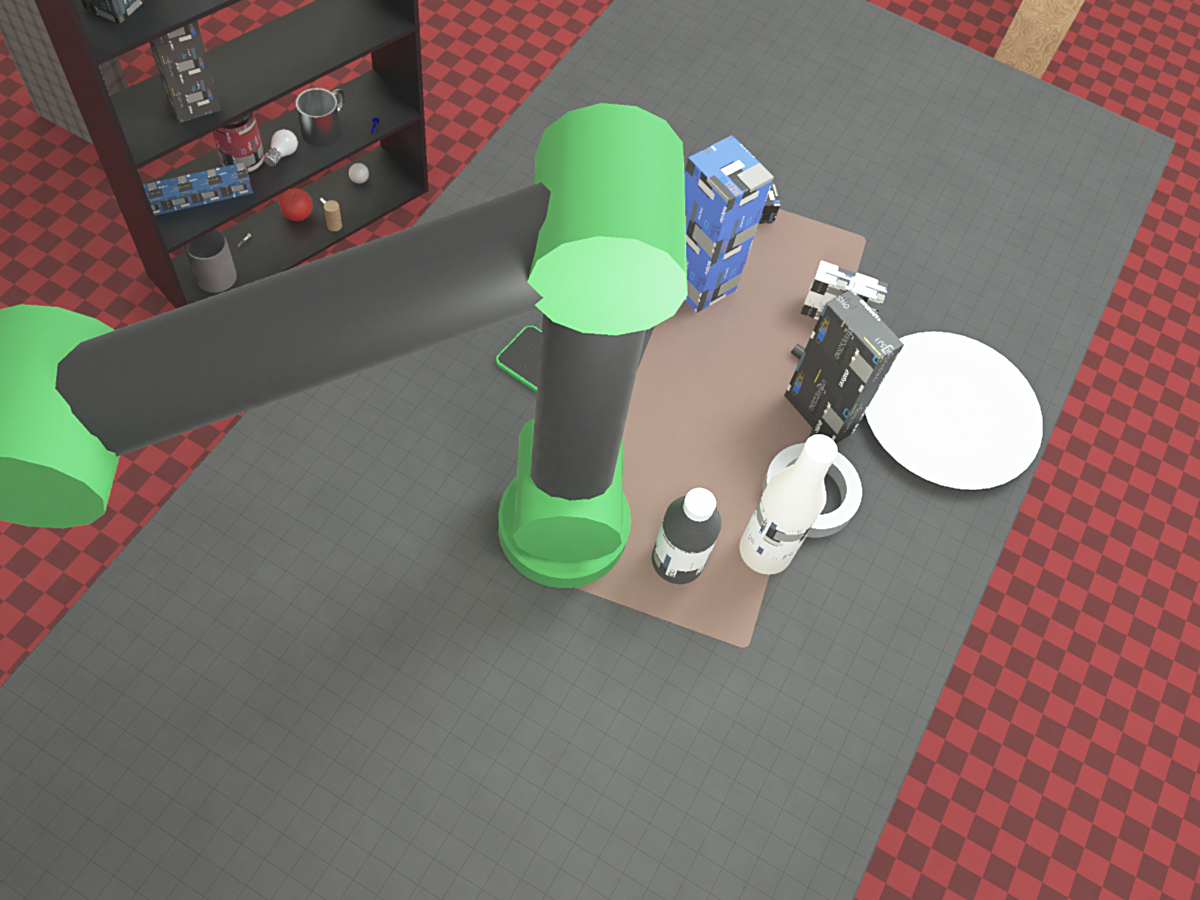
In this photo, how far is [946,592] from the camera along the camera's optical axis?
1250 mm

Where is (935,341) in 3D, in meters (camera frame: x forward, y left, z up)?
(1.400, -0.418, 0.135)

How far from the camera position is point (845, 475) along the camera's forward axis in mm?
1282

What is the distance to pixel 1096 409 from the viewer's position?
2379mm

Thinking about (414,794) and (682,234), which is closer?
(682,234)

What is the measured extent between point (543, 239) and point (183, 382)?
0.852 feet

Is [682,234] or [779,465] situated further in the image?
[779,465]

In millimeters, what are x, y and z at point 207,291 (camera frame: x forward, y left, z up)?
(2296, 802, 324)

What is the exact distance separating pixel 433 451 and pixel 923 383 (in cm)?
60.2

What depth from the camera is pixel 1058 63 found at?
290.2 cm

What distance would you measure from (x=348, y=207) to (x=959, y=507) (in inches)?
63.02

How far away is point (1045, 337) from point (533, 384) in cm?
66.3

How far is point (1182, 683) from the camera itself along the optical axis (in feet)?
6.865

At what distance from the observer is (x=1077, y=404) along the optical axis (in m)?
2.380

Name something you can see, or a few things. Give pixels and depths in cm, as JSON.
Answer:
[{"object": "bottle", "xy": [788, 509], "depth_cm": 111.3}]

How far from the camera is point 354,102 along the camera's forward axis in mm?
2288

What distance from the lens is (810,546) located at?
1262mm

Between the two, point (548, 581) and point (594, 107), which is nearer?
point (594, 107)
